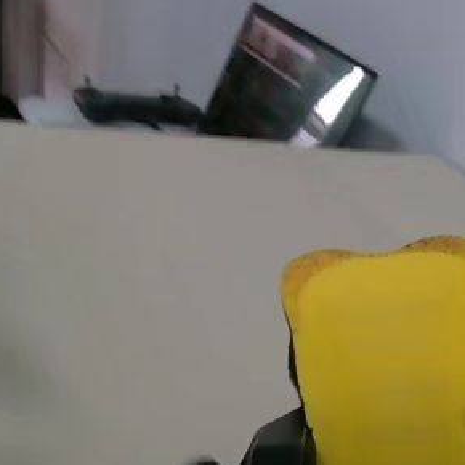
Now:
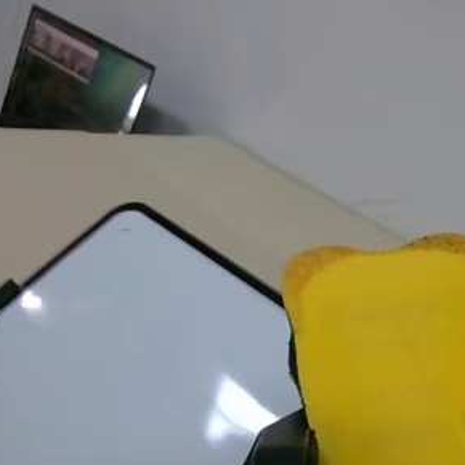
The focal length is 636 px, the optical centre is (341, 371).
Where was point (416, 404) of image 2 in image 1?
moved
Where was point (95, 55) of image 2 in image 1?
[310, 57]
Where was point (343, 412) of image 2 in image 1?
moved
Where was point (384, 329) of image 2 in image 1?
moved
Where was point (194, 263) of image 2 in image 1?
out of view
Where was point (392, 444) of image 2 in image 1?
moved
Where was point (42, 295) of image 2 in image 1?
hidden
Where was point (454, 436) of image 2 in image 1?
moved
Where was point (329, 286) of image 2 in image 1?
moved
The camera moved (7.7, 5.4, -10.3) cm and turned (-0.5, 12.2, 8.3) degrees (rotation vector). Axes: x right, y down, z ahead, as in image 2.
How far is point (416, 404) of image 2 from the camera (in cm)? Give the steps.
In image 1: it moved, so can't triangulate
Estimated depth ≈ 8.4 cm
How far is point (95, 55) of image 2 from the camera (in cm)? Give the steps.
In image 1: (310, 57)
Lens distortion: too large to triangulate
Estimated depth ≈ 86.3 cm
